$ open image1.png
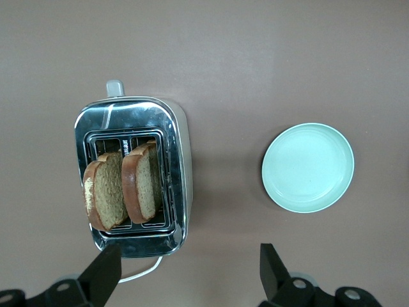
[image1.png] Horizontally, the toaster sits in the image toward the left.
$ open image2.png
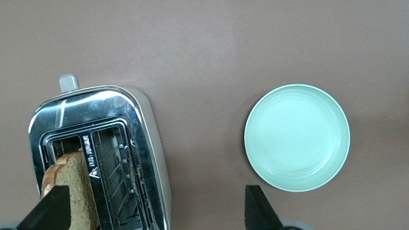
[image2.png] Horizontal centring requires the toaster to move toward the right.
